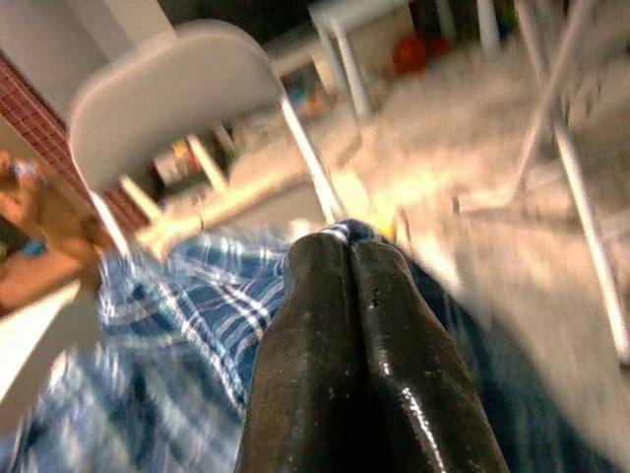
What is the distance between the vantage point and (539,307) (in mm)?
844

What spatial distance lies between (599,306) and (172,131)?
35.80 inches

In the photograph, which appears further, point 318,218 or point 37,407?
point 318,218

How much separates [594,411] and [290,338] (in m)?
0.840

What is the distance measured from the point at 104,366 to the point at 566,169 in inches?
31.64

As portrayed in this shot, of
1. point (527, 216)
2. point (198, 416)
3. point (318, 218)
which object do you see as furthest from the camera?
point (527, 216)

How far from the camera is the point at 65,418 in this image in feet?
0.702

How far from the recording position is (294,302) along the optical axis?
69 millimetres

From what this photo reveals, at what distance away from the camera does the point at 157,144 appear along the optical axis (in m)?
0.739

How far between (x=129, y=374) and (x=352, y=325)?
7.25 inches

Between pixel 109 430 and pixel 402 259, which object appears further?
pixel 109 430

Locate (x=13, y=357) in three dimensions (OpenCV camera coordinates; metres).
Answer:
(-0.575, 0.229, 0.750)

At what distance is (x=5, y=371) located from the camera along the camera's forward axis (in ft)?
2.368

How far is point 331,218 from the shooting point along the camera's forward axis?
0.718m

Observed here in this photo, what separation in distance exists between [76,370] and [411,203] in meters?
1.127

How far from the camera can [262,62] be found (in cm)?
71.3

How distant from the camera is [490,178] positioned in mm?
1189

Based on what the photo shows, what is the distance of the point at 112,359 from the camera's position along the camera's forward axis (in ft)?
0.707

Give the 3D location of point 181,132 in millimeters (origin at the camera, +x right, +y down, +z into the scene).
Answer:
(-249, -192, 735)

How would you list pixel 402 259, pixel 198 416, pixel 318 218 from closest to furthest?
pixel 402 259 < pixel 198 416 < pixel 318 218

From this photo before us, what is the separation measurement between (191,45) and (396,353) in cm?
79.6

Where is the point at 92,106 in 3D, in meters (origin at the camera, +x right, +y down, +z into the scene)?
(-0.421, -0.244, 0.742)
